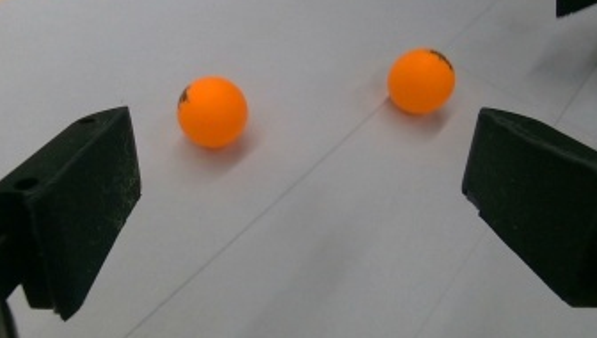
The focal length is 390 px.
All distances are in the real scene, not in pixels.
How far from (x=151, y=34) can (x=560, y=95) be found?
30.3cm

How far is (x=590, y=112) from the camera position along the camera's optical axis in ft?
0.89

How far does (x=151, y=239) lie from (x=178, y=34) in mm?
173

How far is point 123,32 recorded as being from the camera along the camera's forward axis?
0.29 metres

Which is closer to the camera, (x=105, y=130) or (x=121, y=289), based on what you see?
(x=105, y=130)

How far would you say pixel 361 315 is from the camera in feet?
0.58

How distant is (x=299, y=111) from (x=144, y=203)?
0.366ft

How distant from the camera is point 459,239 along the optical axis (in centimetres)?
20.5

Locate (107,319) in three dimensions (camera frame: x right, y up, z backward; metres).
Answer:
(-0.084, -0.066, -0.166)

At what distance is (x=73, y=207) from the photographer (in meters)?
0.07

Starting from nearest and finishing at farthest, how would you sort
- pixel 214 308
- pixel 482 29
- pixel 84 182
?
pixel 84 182, pixel 214 308, pixel 482 29

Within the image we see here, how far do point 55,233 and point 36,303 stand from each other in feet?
0.05

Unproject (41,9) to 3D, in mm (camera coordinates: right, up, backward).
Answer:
(-212, 131, -300)

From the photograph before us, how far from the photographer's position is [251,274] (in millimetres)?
184

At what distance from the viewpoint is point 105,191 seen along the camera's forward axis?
0.260ft

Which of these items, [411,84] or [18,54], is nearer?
[411,84]

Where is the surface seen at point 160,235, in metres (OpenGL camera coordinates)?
(-0.070, -0.034, -0.192)

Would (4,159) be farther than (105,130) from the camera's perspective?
Yes

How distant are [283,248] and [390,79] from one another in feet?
0.41

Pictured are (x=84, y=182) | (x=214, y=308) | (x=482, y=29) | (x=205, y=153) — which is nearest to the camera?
(x=84, y=182)

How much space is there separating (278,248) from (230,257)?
0.079ft

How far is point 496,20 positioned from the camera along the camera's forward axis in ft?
1.10

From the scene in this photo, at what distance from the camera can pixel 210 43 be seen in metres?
0.29
